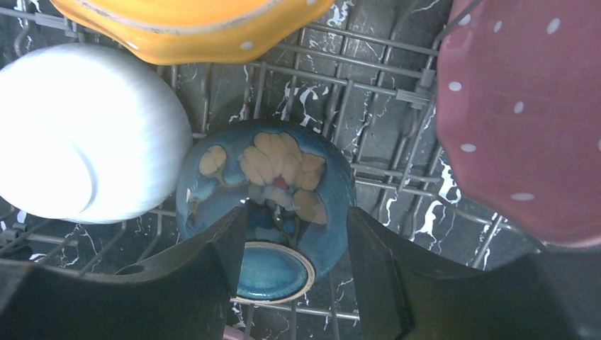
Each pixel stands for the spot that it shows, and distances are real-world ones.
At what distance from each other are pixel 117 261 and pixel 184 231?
15.3 cm

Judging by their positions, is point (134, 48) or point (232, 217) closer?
point (232, 217)

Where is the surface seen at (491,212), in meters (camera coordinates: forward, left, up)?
(0.257, -0.160, -0.033)

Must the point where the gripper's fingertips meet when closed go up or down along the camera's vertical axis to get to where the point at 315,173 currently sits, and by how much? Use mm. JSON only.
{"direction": "up", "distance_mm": 19}

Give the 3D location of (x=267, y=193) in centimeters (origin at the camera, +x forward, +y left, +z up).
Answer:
(15.5, 1.7, -1.0)

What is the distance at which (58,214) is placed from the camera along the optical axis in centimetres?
16.4

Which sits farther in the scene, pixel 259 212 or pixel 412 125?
pixel 412 125

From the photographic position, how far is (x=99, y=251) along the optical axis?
27.1 centimetres

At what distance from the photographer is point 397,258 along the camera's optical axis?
0.081 meters

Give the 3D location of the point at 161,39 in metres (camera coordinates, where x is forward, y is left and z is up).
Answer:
(0.146, 0.067, 0.064)

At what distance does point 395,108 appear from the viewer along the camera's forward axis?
221mm

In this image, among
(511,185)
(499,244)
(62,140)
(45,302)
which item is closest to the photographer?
(45,302)

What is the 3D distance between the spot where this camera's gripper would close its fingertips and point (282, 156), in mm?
32

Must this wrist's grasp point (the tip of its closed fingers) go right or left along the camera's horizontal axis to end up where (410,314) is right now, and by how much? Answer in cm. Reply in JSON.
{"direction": "right", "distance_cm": 2.6}

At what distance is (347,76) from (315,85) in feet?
0.076

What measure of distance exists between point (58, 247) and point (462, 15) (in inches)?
14.23

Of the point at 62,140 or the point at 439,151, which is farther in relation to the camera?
the point at 439,151

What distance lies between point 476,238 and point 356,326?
14.5 cm

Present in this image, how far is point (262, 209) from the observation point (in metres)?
0.154

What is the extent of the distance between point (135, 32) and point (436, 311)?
0.165 m

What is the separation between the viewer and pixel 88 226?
0.853ft

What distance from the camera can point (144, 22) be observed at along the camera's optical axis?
0.142 metres

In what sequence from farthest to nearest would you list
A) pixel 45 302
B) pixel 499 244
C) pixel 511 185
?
pixel 499 244 → pixel 511 185 → pixel 45 302

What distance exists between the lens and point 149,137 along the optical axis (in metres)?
0.175

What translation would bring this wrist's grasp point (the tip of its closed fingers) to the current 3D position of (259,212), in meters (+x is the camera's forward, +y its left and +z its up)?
(0.005, 0.019, -0.001)

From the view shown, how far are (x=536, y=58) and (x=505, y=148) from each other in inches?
1.62

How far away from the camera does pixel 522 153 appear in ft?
0.423
